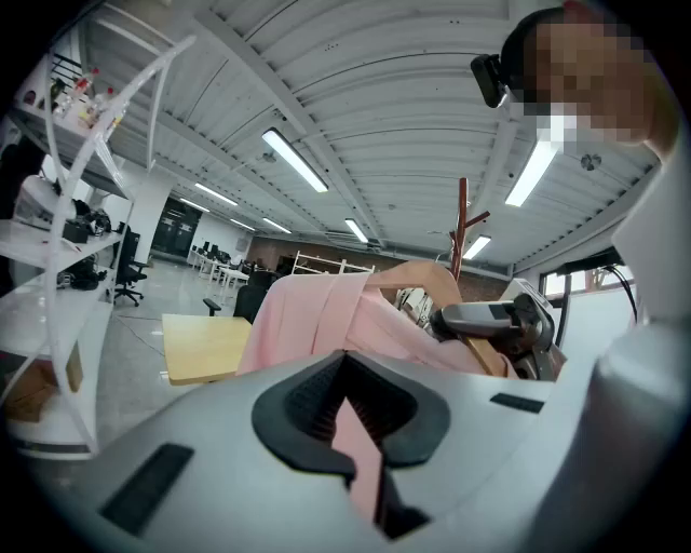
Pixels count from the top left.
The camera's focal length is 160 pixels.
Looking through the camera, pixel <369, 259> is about 4.80m away.
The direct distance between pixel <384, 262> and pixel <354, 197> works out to 2.37m.
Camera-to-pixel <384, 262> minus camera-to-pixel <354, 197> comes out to 1.88m.
